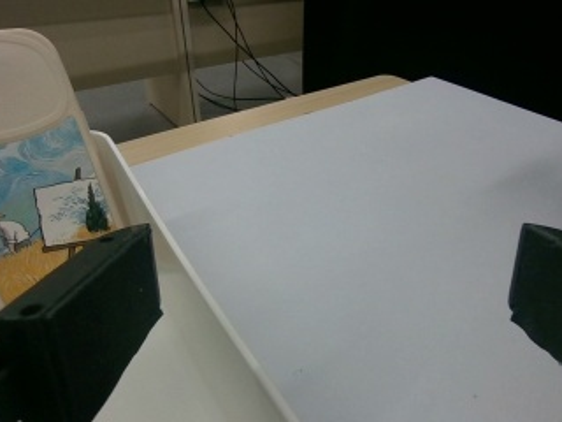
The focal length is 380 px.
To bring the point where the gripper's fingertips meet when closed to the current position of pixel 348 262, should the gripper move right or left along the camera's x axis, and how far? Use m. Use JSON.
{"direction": "right", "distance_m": 0.037}

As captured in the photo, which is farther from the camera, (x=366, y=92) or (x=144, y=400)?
(x=366, y=92)

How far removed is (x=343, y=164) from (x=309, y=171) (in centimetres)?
4.2

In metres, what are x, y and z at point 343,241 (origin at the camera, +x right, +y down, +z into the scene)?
(0.053, 0.026, 0.318)

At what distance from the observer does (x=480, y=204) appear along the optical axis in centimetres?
36.2

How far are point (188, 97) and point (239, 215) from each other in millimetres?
1541

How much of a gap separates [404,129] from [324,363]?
0.35 m

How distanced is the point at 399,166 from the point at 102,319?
38.9 cm

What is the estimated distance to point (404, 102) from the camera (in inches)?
22.06

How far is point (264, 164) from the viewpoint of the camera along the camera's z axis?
1.363ft

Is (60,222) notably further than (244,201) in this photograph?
No

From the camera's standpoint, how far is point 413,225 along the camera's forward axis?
1.101 ft

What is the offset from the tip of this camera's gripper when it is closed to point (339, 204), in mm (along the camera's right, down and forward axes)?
(40, -13, 247)

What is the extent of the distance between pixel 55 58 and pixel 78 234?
0.354 feet

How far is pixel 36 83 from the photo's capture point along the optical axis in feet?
0.77

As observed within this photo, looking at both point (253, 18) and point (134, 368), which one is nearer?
point (134, 368)

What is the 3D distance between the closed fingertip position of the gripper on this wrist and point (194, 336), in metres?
0.14

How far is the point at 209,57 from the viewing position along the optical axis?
5.567ft

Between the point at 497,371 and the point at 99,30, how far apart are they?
163.4 cm

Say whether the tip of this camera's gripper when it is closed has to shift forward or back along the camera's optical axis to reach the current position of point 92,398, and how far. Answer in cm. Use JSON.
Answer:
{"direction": "back", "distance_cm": 4.4}

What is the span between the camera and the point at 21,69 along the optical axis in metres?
0.23

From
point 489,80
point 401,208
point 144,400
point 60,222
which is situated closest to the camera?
point 144,400

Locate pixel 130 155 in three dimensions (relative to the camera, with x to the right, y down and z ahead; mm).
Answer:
(-179, -67, 468)

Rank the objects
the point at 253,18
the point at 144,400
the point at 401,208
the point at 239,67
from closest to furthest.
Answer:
1. the point at 144,400
2. the point at 401,208
3. the point at 253,18
4. the point at 239,67

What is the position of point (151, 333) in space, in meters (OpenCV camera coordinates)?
(-0.082, 0.078, 0.248)

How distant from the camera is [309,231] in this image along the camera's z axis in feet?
1.08

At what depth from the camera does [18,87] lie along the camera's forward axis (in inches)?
9.02
